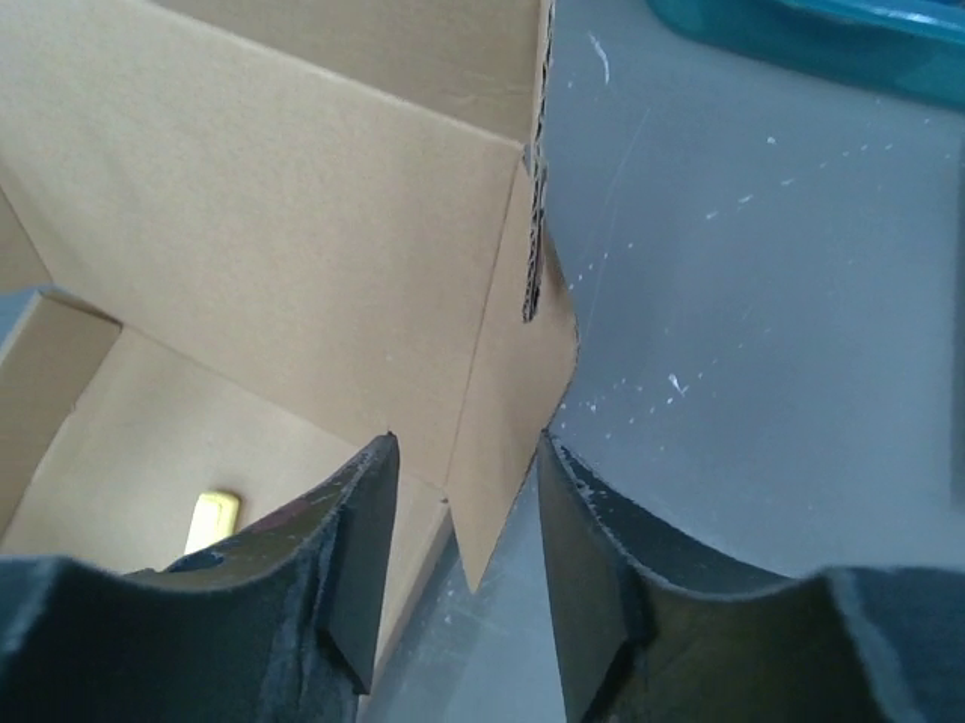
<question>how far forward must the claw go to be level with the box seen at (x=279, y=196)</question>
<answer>About 4 in</answer>
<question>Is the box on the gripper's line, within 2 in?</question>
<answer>No</answer>
